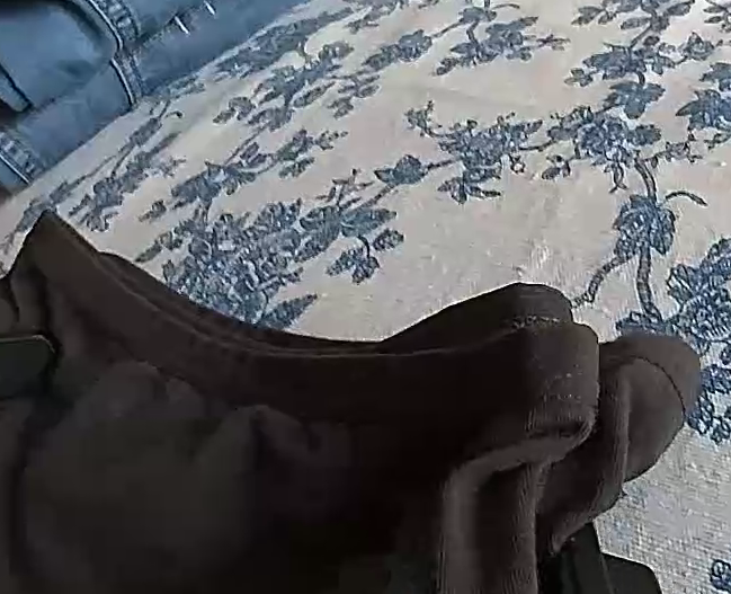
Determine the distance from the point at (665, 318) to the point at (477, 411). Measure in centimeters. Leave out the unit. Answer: 7.0
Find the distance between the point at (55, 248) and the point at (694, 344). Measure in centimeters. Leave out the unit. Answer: 17.3
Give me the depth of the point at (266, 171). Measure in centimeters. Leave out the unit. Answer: 25.2
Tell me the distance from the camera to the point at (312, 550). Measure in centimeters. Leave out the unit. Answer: 12.0
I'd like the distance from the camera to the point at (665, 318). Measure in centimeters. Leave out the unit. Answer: 15.7
